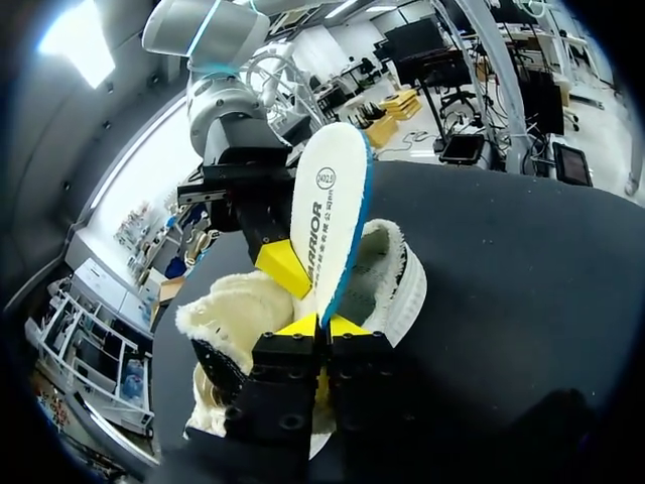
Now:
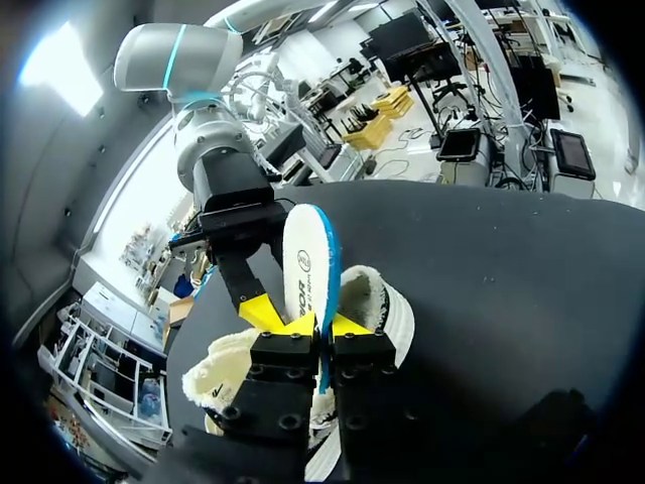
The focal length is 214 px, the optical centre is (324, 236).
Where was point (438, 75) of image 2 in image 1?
[449, 81]
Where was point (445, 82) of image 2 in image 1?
[455, 89]
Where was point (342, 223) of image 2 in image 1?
hidden
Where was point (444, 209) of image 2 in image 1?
[446, 185]
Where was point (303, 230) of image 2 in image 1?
moved
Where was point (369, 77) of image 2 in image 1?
[379, 78]
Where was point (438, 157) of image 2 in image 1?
[441, 158]
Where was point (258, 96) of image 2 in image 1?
[271, 82]
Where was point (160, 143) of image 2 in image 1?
[166, 124]
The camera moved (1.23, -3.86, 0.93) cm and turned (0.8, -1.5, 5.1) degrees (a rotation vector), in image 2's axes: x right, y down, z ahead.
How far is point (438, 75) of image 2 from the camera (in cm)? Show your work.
Same point in image 1: (449, 81)
Lens distortion: too large to triangulate
Estimated depth ≈ 137.4 cm
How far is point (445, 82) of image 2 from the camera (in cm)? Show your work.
Same point in image 1: (455, 89)
Lens distortion: too large to triangulate
Estimated depth ≈ 156.8 cm
